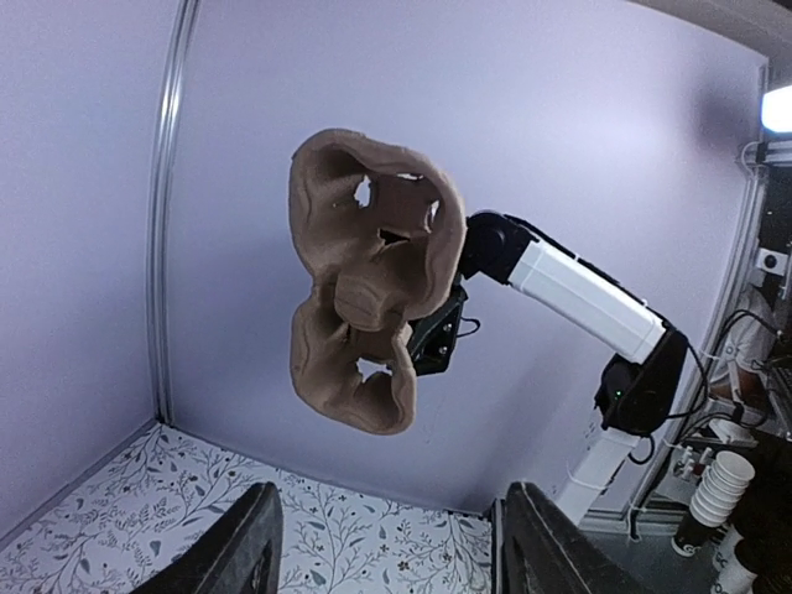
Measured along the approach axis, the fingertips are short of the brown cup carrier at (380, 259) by 0.178 meters.
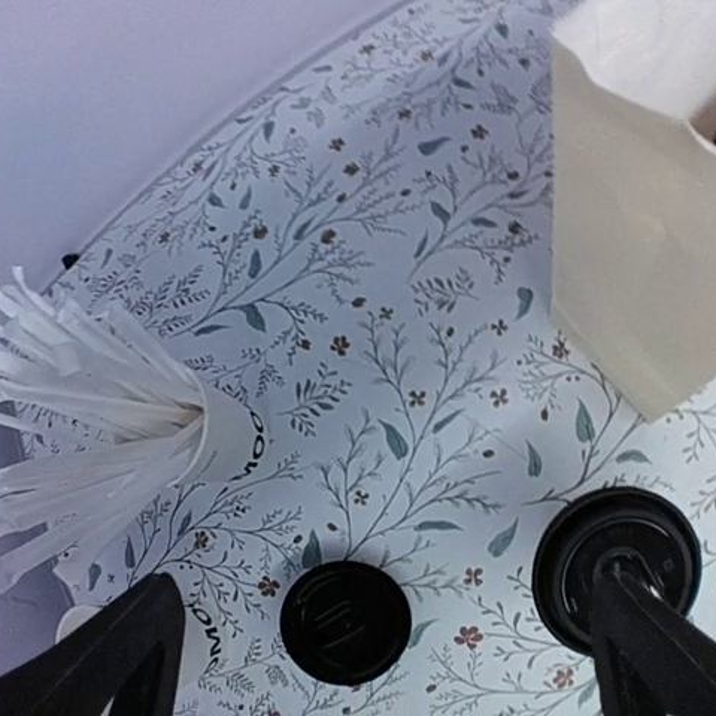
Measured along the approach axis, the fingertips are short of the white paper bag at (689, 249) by 0.092 meters.
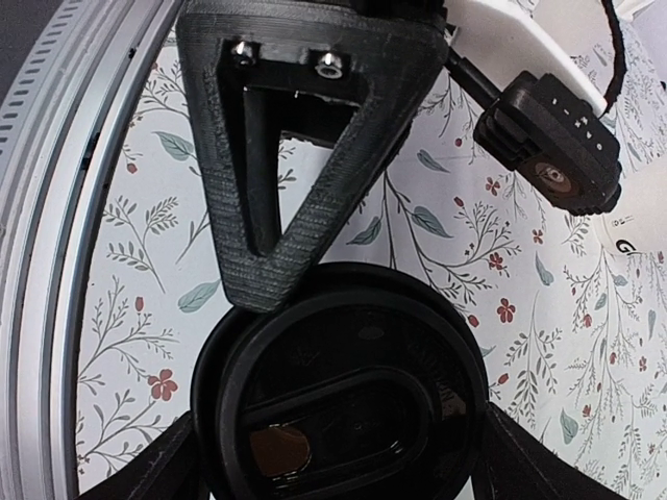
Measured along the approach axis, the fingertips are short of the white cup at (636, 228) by 0.140 meters.
